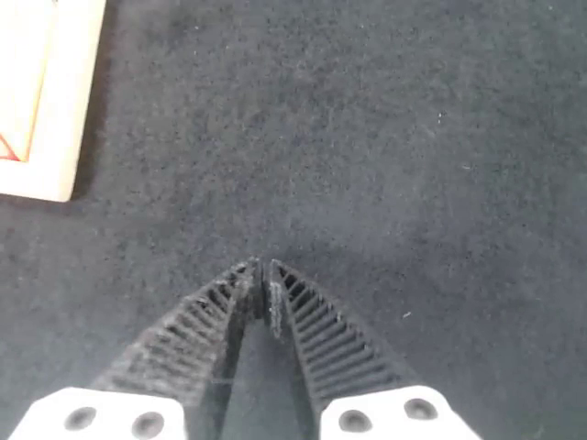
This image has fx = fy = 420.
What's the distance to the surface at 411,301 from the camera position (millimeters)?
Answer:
About 142 mm.
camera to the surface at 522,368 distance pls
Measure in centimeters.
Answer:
About 14.3 cm.
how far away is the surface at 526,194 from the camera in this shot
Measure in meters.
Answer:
About 0.146 m.
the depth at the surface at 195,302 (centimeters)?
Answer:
About 10.4 cm.
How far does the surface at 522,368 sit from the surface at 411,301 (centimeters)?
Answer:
About 4.5 cm.
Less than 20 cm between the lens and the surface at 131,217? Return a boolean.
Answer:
True
